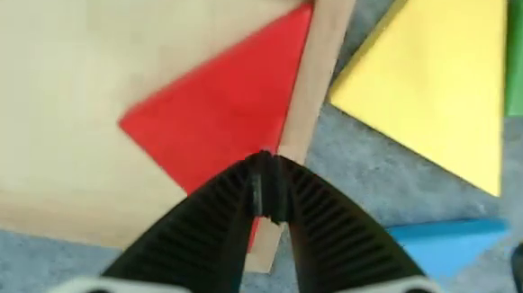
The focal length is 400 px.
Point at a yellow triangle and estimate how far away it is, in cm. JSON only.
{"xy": [440, 53], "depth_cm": 10.9}
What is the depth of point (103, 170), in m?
0.142
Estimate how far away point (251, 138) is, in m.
0.125
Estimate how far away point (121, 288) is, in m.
0.071
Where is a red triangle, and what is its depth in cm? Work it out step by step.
Location: (224, 106)
Opposite edges: (211, 58), (266, 148)
Apparent span = sqrt((266 - 211)^2 + (148 - 58)^2) = 105 px
Physical span ≈ 3.3 cm
Distance = focal length * physical span / apparent span = 400 * 3.3 / 105 = 12.6 cm
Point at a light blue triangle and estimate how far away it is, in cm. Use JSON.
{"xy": [440, 245], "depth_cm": 14.8}
